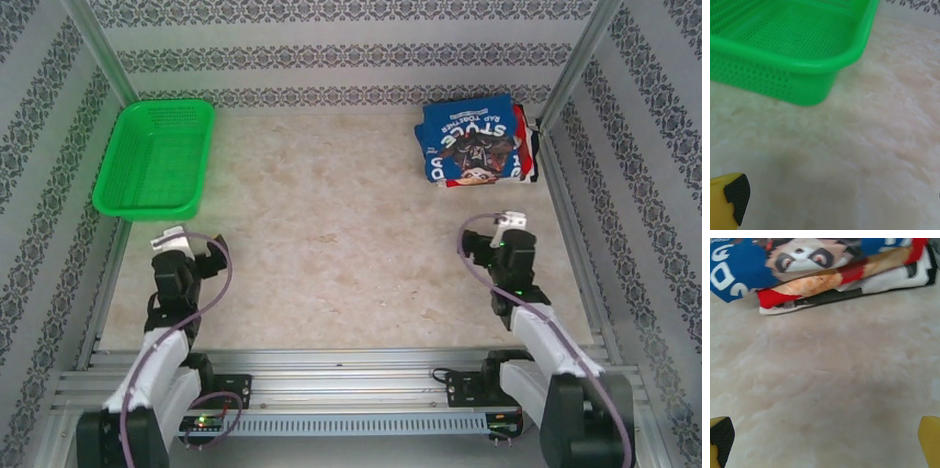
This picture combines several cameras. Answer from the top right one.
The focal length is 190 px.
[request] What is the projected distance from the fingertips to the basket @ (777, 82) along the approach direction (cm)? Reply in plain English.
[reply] 13.7 cm ahead.
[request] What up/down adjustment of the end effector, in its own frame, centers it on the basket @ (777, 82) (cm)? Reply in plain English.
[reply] Estimate: 0.9 cm up.
